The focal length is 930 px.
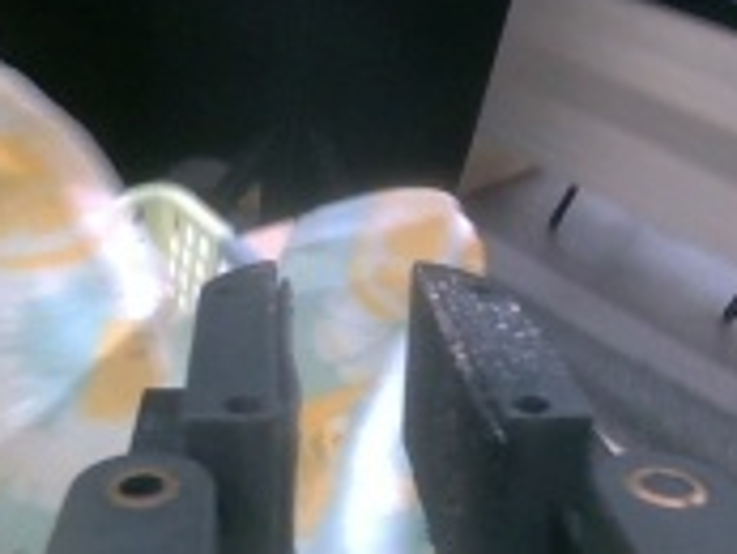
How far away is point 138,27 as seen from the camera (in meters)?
1.050

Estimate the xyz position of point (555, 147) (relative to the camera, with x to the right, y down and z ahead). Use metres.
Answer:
(0.339, -0.239, 1.761)

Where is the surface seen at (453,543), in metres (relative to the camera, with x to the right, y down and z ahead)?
(0.007, 0.024, 0.085)

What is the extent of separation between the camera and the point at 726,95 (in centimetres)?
150.3

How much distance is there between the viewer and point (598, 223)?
6.954 ft

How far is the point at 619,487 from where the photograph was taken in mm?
71

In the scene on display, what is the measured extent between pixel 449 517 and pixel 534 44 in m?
1.721

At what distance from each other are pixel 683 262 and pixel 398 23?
1.023 m

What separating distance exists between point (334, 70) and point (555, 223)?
3.233 feet

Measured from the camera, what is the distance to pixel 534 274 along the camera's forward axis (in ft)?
6.336

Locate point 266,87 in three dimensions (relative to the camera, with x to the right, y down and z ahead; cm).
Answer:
(-13.2, -24.0, 117.2)

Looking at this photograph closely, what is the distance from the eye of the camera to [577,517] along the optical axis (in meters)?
0.074

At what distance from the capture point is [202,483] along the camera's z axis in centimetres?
6.8

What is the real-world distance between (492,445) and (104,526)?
0.031m

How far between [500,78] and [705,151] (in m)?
0.417

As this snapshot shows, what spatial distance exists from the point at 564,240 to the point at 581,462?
6.622 ft

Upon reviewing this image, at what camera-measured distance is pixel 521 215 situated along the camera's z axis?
212.6cm

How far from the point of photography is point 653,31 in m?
1.551
